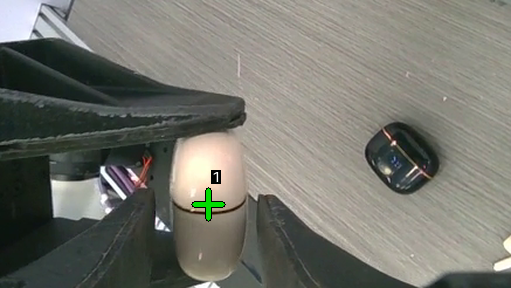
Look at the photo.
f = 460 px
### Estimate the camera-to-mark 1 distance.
Looks like 0.124 m.

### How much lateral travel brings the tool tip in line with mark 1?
Just about 0.002 m to the right.

